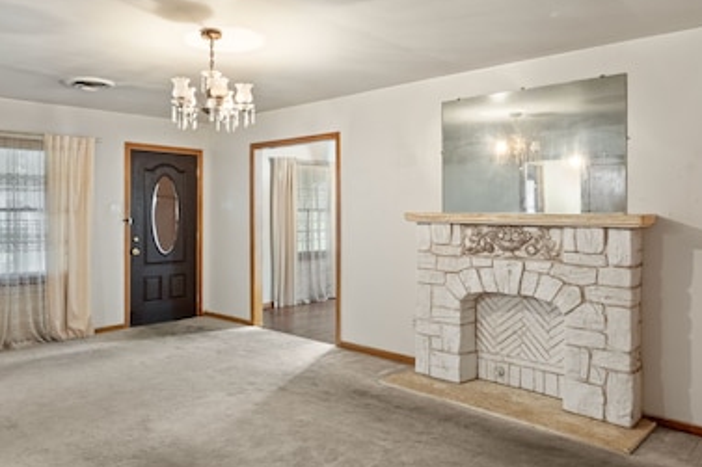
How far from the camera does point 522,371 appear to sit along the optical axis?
442 cm

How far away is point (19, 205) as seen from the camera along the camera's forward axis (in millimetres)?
5160

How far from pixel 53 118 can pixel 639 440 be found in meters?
5.57

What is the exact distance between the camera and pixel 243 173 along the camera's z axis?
658cm

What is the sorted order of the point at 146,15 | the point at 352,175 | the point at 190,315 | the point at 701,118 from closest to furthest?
1. the point at 146,15
2. the point at 701,118
3. the point at 352,175
4. the point at 190,315

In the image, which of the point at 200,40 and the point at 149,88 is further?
the point at 149,88

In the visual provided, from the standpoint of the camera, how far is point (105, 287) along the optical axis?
598 centimetres

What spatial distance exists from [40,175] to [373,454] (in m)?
4.21

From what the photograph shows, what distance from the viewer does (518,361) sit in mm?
4448

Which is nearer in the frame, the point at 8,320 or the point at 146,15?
the point at 146,15

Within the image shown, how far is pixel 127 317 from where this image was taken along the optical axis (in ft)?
20.3

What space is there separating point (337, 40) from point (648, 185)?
2.19 m

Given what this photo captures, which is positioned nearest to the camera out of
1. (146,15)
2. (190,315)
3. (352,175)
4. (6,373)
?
(146,15)

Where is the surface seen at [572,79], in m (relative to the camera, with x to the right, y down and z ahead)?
(1.52, -1.09, 4.11)

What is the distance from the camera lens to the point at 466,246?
4.42 m

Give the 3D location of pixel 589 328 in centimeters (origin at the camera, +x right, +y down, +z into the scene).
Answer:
(148, 59, 387)

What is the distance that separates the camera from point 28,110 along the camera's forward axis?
17.2 ft

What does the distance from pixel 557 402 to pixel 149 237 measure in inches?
176

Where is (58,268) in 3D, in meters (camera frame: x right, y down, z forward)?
(-2.96, 0.36, 5.46)

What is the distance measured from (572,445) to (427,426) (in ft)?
2.62

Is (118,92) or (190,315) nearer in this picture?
(118,92)

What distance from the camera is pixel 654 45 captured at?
3.78m

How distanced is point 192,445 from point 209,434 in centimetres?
18
